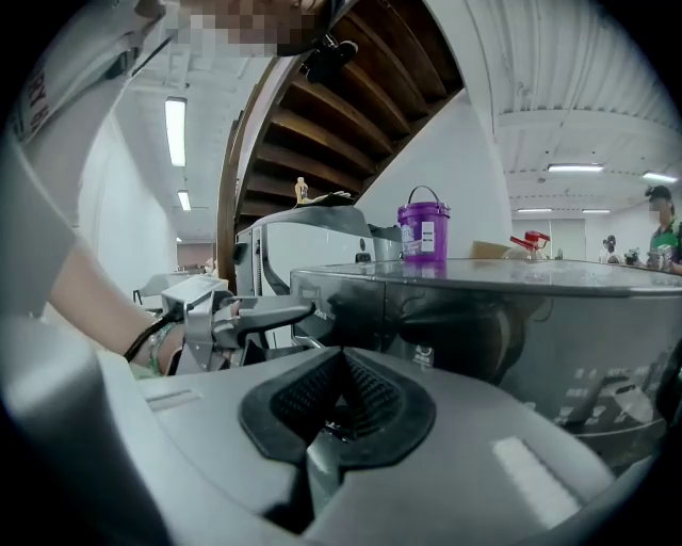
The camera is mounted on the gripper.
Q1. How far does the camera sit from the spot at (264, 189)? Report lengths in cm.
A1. 121.9 cm, roughly.

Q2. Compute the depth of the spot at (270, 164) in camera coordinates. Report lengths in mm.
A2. The camera is 1071 mm from the spot at (270, 164).

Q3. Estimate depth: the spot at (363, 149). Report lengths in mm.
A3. It's 1369 mm away.

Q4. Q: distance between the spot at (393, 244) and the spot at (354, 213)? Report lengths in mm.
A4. 579 mm

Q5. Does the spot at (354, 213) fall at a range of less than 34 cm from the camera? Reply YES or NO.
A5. NO

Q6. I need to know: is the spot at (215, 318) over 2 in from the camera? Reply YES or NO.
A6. YES

